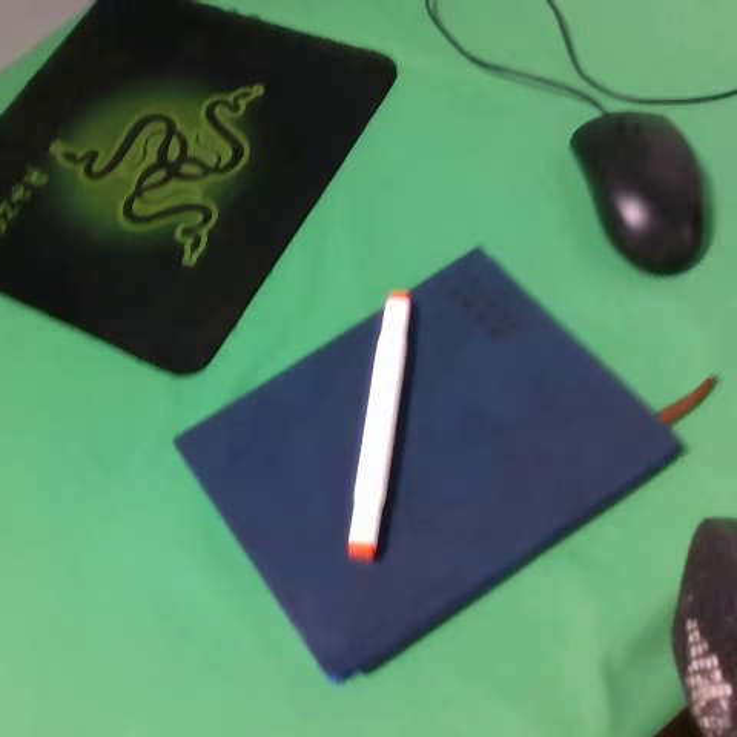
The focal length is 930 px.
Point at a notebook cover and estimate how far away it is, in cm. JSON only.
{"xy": [524, 438], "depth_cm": 47.9}
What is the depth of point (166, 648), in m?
0.47
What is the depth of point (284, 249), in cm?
57.9
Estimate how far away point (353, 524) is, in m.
0.46
